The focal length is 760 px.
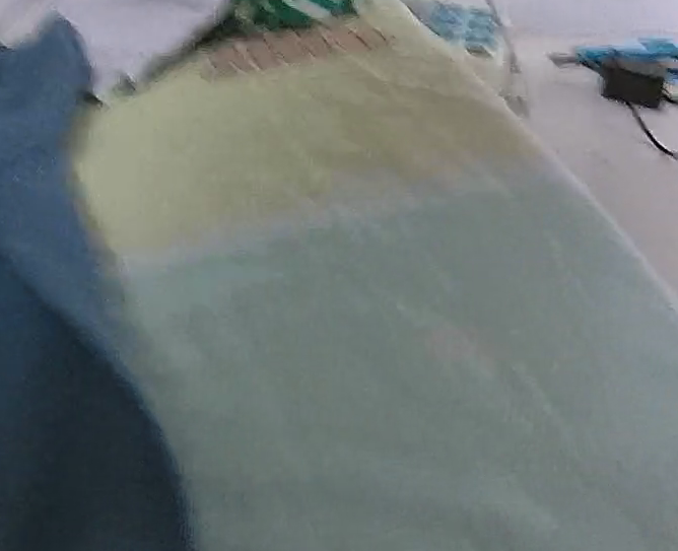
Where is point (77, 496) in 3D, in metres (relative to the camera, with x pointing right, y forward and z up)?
(-0.076, 0.204, -0.063)

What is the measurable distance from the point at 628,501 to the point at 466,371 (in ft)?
0.230

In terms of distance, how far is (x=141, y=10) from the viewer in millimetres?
459

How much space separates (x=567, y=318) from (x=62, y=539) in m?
0.189

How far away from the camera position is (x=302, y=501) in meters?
0.210

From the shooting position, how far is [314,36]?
1.599ft

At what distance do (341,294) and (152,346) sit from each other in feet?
0.236

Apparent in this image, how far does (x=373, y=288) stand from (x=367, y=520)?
0.102 metres

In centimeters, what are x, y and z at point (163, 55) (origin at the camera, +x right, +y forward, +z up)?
(-10.3, 44.4, 13.9)

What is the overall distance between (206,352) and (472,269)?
0.108 meters

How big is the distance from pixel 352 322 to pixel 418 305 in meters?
0.026

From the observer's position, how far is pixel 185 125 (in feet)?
1.303

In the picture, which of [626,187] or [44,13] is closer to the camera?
[44,13]

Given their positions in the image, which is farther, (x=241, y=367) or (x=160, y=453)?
(x=241, y=367)

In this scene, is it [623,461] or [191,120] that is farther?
[191,120]

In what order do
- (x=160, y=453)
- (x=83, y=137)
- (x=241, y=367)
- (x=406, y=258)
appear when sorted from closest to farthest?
1. (x=160, y=453)
2. (x=241, y=367)
3. (x=406, y=258)
4. (x=83, y=137)

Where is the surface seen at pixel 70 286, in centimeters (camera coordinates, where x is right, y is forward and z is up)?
(-10.1, 27.4, -0.2)

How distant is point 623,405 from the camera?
237 millimetres

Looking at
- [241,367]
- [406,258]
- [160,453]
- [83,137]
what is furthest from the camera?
[83,137]

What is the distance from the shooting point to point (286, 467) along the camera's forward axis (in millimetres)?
220

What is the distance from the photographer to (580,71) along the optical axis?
0.770m

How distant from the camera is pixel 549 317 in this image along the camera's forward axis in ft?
0.887

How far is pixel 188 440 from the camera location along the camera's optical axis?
0.228 meters
